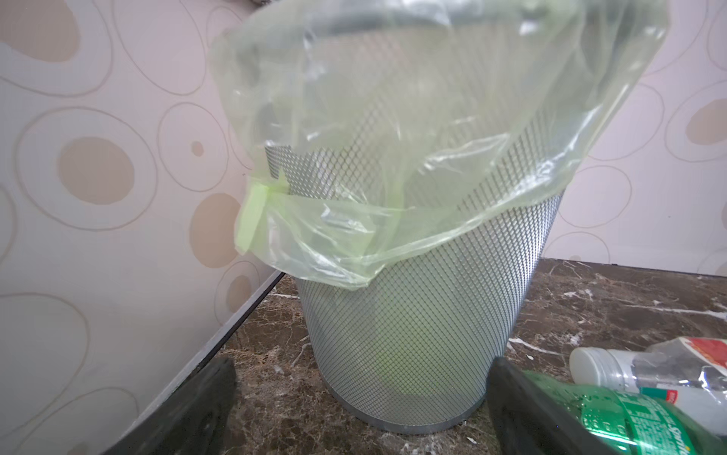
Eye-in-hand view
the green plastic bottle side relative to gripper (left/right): Right.
